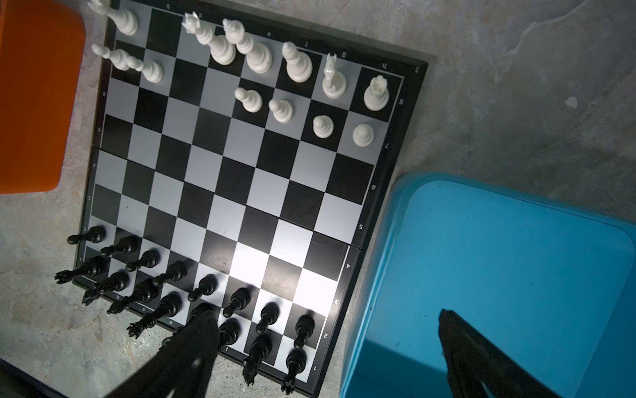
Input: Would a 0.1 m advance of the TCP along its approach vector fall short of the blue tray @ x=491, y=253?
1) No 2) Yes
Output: 1
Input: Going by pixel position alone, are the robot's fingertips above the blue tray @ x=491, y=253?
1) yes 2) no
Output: 2
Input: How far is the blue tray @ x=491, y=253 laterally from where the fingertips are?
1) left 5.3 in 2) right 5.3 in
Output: 2
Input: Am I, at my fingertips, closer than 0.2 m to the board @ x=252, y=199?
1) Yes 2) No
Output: 1
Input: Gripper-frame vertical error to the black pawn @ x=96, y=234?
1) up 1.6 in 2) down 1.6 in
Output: 2
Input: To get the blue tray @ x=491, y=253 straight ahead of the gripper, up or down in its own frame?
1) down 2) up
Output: 1
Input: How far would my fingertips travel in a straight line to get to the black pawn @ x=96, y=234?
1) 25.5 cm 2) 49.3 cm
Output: 1
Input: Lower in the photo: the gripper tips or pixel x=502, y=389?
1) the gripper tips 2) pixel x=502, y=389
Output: 2
